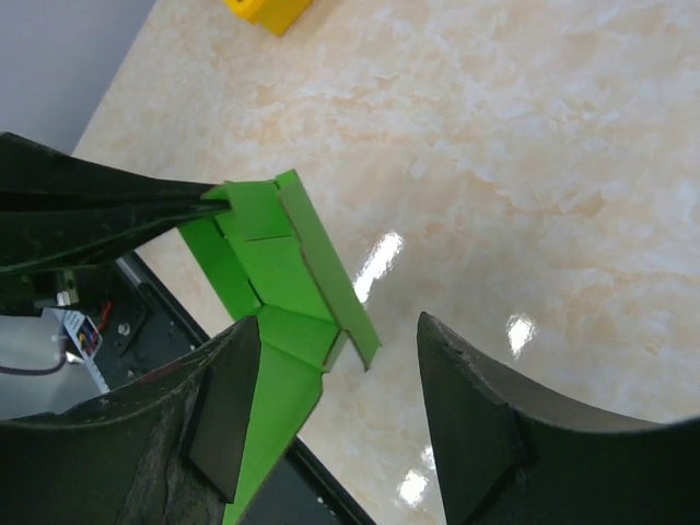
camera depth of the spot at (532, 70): 333 mm
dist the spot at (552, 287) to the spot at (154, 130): 522 mm
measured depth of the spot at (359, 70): 418 mm
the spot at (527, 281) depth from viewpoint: 302 mm
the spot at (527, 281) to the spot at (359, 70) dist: 260 mm
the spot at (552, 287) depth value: 294 mm
